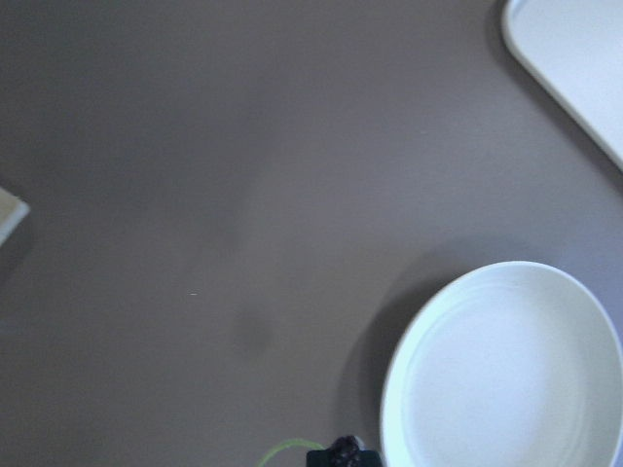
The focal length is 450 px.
**Question:** The spot at pixel (597, 171): less than 200 millimeters from camera? Write 1 for yes and 0 for no.
**Answer:** 0

**Question:** How far does the spot at pixel (126, 140) lie from the point of view of this shot? Use a full sentence.
**Answer:** In this image, the depth of the spot at pixel (126, 140) is roughly 273 millimeters.

**Question:** How far back from the lens is the spot at pixel (434, 47)? Use a full sentence.
**Answer:** The z-distance from the camera to the spot at pixel (434, 47) is 336 millimeters.

**Question:** Could you work out the distance between the spot at pixel (434, 47) and the spot at pixel (597, 171)? Use a full sentence.
**Answer:** The vector from the spot at pixel (434, 47) to the spot at pixel (597, 171) has a length of 173 millimeters.

